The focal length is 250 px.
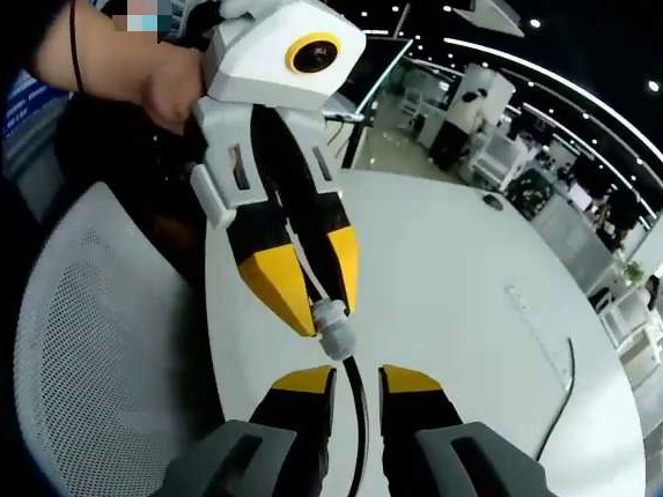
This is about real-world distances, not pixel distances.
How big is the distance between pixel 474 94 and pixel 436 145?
3.403 feet

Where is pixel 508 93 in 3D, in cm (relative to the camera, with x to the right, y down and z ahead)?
(341.5, -310.7, 313.2)

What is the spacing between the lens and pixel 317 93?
0.419 ft

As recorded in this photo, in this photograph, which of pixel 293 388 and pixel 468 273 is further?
pixel 468 273

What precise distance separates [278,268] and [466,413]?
324 mm

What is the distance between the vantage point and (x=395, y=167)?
274.3cm

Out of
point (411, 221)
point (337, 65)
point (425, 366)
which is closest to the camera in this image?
point (337, 65)

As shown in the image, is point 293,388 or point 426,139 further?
point 426,139

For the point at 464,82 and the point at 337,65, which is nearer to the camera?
the point at 337,65

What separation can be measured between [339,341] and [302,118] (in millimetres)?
137

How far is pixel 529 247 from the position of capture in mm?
662

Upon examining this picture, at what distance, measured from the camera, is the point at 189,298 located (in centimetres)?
30.9

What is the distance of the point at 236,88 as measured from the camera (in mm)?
98

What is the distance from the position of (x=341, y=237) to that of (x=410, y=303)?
0.27m

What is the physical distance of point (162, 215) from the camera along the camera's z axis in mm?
577

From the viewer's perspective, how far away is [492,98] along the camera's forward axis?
125.83 inches

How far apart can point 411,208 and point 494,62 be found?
5383 mm

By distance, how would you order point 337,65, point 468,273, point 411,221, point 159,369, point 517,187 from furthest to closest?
1. point 517,187
2. point 411,221
3. point 468,273
4. point 159,369
5. point 337,65

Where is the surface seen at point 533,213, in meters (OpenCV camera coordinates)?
(2.127, -0.381, 1.919)

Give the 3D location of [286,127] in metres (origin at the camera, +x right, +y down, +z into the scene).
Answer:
(-0.029, -0.074, 0.136)

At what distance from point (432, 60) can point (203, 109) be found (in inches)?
227.54

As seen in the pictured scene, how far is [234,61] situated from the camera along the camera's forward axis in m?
0.08

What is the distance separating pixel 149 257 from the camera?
0.26 meters
